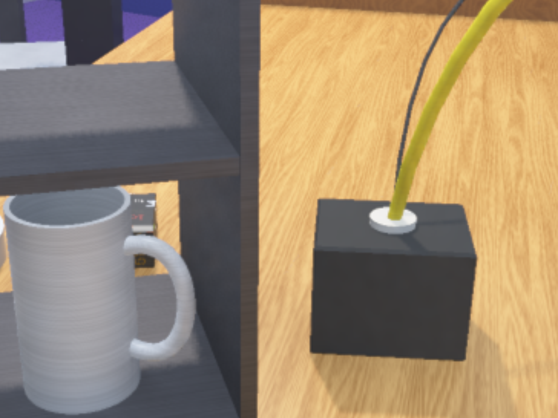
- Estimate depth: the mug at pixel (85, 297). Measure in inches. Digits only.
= 18.8
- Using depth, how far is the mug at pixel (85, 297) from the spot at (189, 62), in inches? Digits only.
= 6.1
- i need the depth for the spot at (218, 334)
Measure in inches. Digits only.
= 21.1
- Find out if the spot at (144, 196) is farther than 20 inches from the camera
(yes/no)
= Yes
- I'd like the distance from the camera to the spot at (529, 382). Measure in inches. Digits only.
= 21.8
